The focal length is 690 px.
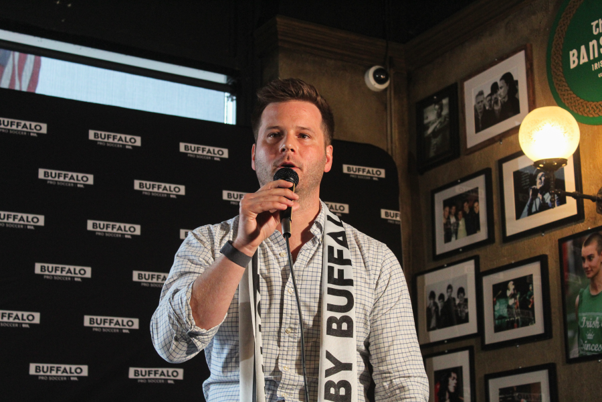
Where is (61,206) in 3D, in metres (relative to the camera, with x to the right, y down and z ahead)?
(-1.35, 0.03, 3.89)

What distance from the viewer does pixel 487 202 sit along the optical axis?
4.23 m

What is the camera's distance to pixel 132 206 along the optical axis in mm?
4062

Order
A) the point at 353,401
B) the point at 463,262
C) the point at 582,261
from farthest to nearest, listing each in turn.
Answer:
the point at 463,262 → the point at 582,261 → the point at 353,401

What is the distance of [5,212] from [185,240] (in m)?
2.08

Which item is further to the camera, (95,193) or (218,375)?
(95,193)

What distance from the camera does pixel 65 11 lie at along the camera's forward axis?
4555mm

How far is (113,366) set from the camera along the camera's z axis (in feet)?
12.3

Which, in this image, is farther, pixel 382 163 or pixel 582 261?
pixel 382 163

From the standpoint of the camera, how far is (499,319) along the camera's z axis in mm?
3984

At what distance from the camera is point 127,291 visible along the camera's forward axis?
392cm

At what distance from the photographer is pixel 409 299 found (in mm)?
2178

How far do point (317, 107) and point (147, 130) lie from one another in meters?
2.13

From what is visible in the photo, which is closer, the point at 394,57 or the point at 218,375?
the point at 218,375

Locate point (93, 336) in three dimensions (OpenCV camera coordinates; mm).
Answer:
(-1128, 734, 3771)

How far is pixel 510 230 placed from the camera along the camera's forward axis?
403cm

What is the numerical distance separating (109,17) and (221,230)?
307 centimetres

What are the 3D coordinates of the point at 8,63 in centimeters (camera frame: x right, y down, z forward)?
(-184, -87, 436)

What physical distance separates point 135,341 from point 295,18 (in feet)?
8.33

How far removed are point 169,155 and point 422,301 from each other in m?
1.94

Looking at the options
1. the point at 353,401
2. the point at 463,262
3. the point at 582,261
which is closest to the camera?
the point at 353,401

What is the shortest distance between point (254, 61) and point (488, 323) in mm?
2521

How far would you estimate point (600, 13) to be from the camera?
361 centimetres
